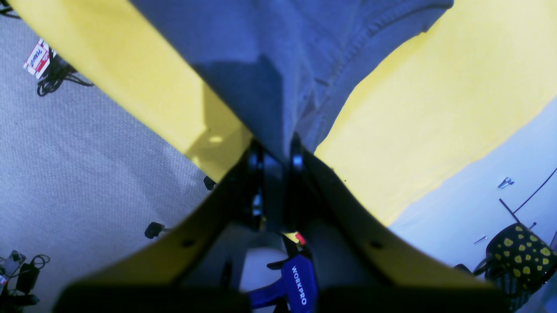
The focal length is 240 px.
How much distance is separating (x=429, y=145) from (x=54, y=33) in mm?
340

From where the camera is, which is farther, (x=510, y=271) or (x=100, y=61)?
(x=510, y=271)

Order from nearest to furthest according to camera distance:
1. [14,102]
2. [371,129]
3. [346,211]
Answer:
1. [346,211]
2. [371,129]
3. [14,102]

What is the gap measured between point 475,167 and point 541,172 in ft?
0.471

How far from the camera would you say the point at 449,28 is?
0.659 feet

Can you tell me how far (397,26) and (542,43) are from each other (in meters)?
0.186

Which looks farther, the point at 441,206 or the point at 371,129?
the point at 441,206

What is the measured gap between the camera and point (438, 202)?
1.084 ft

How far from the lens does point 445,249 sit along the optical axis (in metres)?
0.408

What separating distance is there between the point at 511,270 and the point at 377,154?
0.386m

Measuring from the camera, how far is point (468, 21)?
0.201 m

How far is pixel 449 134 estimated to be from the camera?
0.266 m

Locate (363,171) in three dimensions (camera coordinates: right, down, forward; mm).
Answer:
(94, 17, 266)

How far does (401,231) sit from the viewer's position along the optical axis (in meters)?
0.345

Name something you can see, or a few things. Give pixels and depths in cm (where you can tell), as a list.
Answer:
- blue WORKPRO clamp (297, 287): 25.2 cm
- fabric (296, 56)

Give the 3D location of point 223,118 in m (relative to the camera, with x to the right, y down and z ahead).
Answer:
(-0.046, -0.032, 0.199)

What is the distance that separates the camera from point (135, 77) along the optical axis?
0.171 meters

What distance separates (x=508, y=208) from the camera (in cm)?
38.3
